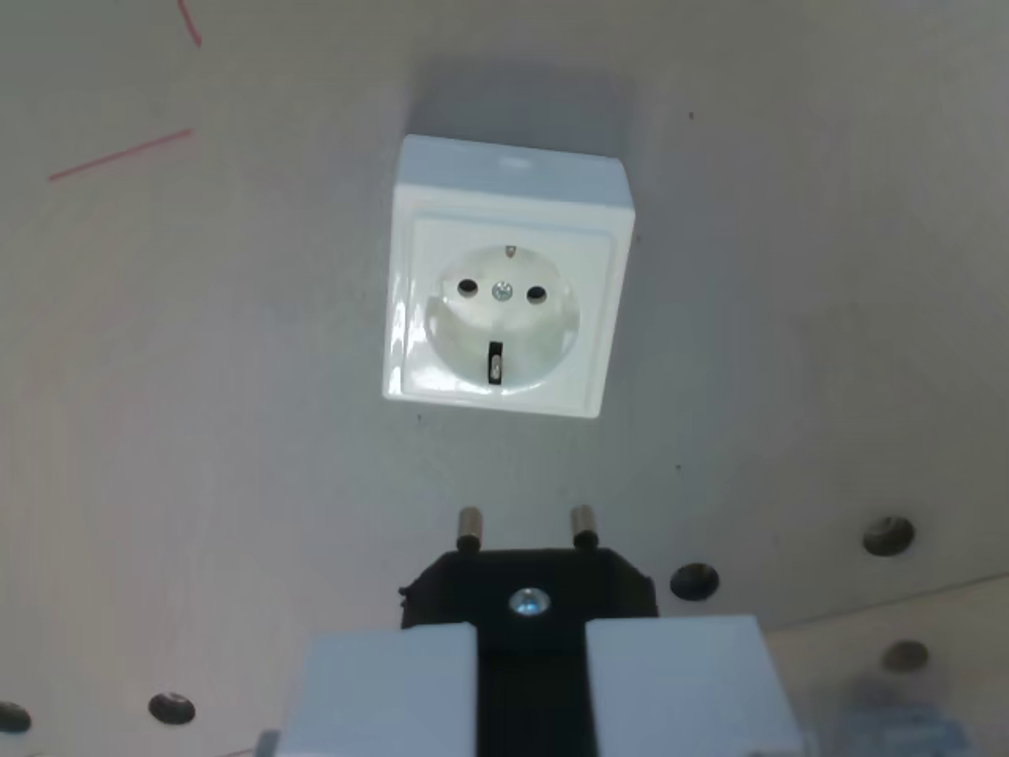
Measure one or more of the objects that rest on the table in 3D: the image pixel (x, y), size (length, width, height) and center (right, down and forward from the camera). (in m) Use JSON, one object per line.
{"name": "white electrical socket", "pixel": [508, 264], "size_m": [0.061, 0.059, 0.053], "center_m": [-0.001, -0.031, 0.268]}

